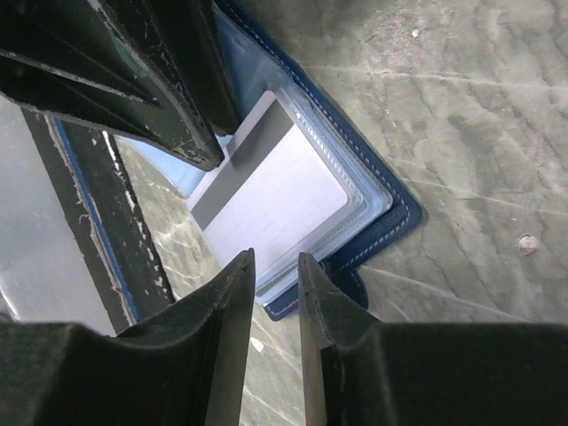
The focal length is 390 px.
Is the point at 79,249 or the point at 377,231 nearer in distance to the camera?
the point at 377,231

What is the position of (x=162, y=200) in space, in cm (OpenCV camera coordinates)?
(-7.6, -0.8, 24.3)

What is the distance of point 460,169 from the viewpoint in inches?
4.93

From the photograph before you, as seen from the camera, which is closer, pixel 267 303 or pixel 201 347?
pixel 201 347

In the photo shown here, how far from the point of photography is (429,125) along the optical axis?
0.127 m

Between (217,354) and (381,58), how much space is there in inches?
4.21

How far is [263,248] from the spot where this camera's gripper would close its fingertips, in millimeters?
29

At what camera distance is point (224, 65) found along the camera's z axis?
5.89 inches

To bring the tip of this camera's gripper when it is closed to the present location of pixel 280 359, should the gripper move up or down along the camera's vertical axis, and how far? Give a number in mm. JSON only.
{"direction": "down", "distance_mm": 66}

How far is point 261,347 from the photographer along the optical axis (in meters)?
0.229

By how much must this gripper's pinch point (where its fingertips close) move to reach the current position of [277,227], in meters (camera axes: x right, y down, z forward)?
(0.001, -0.012, 0.019)

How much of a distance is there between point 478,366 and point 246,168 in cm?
14.7

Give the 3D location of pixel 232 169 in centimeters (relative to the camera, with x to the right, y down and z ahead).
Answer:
(-2.3, -2.0, 17.6)

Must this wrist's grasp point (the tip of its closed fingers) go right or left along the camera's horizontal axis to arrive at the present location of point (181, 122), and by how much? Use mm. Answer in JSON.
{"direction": "left", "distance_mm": 33}

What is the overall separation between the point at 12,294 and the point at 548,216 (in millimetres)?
704

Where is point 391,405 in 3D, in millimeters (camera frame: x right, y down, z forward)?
(8, 14, 29)

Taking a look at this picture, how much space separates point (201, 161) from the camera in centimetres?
15.5

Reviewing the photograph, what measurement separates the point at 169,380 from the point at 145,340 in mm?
19

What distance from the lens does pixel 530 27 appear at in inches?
4.00

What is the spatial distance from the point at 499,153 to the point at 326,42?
7.1cm

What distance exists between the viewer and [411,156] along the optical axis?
0.134 m

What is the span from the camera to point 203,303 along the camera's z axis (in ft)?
0.300

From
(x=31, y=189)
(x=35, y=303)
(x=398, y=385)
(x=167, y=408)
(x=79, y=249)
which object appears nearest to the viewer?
(x=398, y=385)

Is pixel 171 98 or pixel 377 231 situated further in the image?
pixel 377 231

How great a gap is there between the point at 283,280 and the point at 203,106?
84 millimetres

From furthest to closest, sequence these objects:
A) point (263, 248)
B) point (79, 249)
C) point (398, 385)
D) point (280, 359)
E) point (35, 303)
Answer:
point (35, 303) > point (79, 249) > point (280, 359) > point (263, 248) > point (398, 385)

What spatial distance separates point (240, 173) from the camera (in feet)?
0.568
